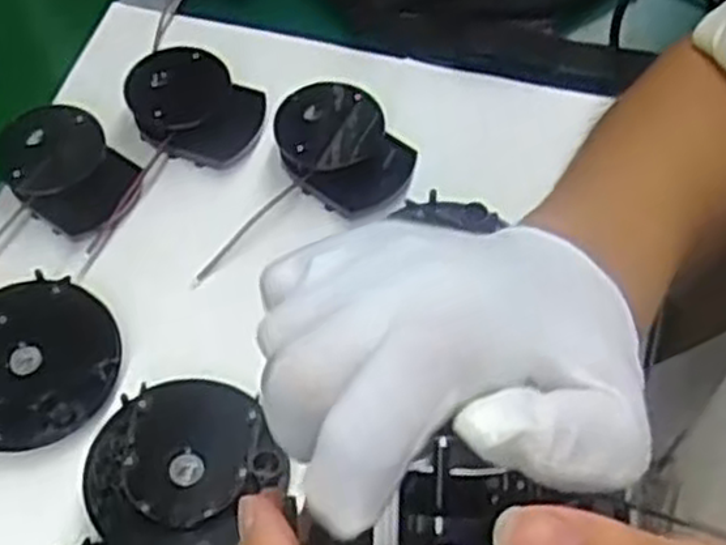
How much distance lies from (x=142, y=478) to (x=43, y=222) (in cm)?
17.1

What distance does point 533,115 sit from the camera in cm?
63.8

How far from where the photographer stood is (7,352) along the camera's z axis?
0.48 meters

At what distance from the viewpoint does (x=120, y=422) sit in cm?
46.1

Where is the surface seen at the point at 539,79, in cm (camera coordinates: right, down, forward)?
(11.1, -12.2, 60.2)

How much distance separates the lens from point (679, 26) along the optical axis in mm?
686

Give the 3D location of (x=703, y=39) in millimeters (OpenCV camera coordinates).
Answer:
(158, -108, 447)

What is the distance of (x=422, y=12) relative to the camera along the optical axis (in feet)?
2.02

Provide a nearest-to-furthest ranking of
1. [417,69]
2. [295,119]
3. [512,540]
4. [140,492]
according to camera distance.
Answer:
[512,540] < [140,492] < [295,119] < [417,69]

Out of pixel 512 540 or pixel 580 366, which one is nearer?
pixel 512 540

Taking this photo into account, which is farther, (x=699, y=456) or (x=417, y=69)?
(x=417, y=69)

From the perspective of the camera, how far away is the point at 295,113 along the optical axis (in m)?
0.55

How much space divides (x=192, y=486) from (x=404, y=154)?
0.735ft

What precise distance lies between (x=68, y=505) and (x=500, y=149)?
36.6 centimetres

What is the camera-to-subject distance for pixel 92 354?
1.564 ft

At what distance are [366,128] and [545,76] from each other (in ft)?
0.44

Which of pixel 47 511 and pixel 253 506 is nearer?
pixel 253 506

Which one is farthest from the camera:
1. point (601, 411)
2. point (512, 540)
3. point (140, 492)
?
point (140, 492)

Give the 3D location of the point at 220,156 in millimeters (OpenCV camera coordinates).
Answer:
(-86, -70, 565)

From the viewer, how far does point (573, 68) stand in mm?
603

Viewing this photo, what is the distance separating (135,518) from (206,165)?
22.0 cm

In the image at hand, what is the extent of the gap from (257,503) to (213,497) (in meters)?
0.22

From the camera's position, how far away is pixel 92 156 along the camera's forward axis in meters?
0.54
